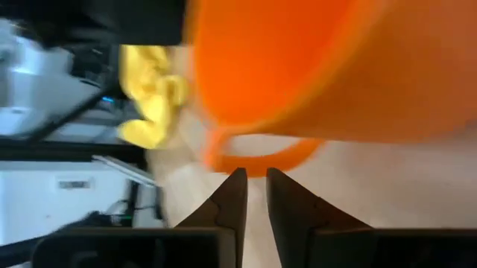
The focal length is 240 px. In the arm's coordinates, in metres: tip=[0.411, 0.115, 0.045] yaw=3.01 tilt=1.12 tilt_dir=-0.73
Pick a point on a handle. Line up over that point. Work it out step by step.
Handle: pixel (287, 158)
Where the gripper would land: (343, 177)
Gap right in the image ≈ -0.010 m
Gap up in the image ≈ 0.010 m
Image right, in the arm's axes = (cos(yaw), sin(yaw)) = (cos(3.01), sin(3.01)) = (-0.991, 0.131)
Image up, in the arm's axes = (-sin(yaw), cos(yaw)) = (-0.131, -0.991)
Move = gap right × image right + gap up × image up = -0.010 × (-0.991, 0.131) + 0.010 × (-0.131, -0.991) = (0.009, -0.011) m
Target = tip + move = (0.411, 0.115) + (0.009, -0.011) = (0.420, 0.104) m
Length of the move = √(0.009² + (-0.011)²) = 0.014 m
Already lined up (within 0.02 m)? 0.014 < 0.02, so yes
